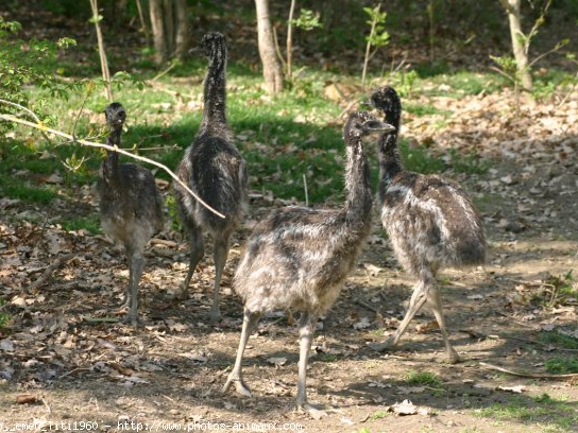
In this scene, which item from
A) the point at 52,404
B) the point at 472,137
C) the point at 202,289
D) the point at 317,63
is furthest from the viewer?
the point at 317,63

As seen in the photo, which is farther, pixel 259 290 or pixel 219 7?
pixel 219 7

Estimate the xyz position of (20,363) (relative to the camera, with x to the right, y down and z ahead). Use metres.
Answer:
(-2.12, 1.16, 15.03)

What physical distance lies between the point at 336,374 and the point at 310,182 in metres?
9.98

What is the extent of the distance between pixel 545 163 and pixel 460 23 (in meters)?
17.8

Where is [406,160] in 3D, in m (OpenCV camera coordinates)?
(1.74, -0.82, 28.07)

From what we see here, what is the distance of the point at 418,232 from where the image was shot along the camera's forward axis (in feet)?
57.9

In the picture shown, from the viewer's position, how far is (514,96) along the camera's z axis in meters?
33.7

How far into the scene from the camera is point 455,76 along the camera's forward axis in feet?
124

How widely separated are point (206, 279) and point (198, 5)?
23.2 metres

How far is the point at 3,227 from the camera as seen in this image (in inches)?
845

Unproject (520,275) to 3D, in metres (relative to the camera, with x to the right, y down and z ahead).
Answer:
(2.69, 0.69, 22.05)

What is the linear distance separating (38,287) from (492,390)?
15.8ft

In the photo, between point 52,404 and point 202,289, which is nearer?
point 52,404

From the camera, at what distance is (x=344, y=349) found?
18013mm

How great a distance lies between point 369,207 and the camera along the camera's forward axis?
15.0m

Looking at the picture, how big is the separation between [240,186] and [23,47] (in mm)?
20146

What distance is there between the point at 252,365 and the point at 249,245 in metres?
1.32

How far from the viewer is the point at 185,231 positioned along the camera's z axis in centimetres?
2272

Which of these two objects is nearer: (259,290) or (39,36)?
(259,290)

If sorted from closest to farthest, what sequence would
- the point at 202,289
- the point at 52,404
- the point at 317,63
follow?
the point at 52,404, the point at 202,289, the point at 317,63

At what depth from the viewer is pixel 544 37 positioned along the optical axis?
151 ft

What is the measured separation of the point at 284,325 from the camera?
19.1 m
